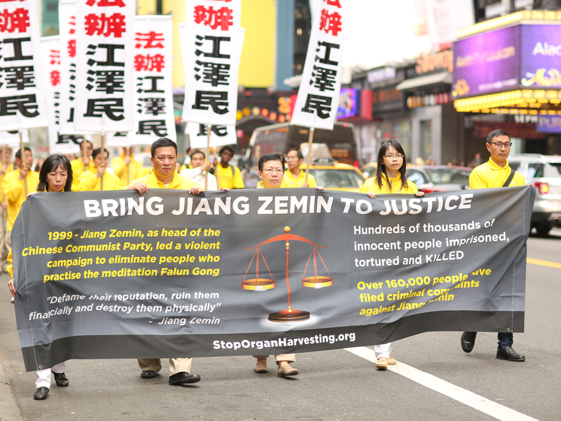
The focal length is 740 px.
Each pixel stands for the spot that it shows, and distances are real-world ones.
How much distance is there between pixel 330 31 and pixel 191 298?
3843mm

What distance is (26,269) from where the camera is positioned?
5312mm

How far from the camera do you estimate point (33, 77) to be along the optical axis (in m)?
8.66

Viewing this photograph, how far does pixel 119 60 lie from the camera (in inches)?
355

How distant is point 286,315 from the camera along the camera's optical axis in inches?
228

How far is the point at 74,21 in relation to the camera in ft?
41.0

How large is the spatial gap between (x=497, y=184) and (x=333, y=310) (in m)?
1.99

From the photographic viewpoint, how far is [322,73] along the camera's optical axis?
8.22m

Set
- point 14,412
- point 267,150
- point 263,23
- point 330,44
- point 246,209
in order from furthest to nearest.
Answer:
point 263,23 > point 267,150 > point 330,44 > point 246,209 > point 14,412

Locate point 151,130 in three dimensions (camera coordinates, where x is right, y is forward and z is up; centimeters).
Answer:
(-208, 1183, 129)

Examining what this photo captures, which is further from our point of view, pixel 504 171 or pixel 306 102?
pixel 306 102

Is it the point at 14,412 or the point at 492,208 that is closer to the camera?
the point at 14,412

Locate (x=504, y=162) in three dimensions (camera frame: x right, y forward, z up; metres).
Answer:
(2.02, 6.63, 0.43)

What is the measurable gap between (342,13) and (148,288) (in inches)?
165

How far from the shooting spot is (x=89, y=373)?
6163 mm

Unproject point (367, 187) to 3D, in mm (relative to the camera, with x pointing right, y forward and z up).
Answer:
(771, 6484, 206)

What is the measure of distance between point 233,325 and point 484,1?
2772 centimetres

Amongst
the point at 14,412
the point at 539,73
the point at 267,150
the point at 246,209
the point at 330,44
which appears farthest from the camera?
the point at 267,150

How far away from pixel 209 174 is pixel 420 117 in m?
22.4

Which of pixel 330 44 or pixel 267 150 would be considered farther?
pixel 267 150

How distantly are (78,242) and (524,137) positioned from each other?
2520 cm

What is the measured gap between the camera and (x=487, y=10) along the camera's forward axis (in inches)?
1188

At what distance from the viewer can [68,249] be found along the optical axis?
5.47 meters
